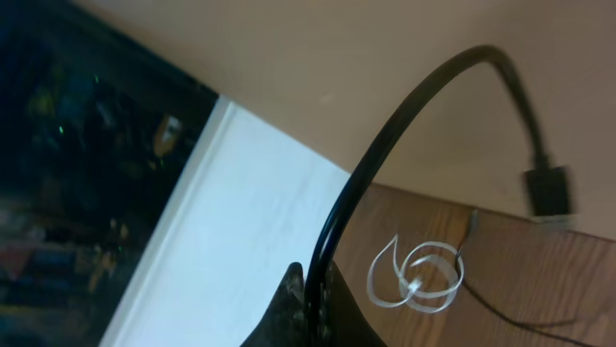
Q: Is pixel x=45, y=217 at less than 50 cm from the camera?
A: No.
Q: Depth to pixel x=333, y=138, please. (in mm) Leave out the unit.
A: 577
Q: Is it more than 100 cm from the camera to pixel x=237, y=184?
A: No.
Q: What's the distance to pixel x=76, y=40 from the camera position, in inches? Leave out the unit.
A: 24.3
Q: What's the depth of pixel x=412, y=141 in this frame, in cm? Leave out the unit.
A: 43.7
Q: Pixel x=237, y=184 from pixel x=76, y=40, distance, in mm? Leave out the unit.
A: 428
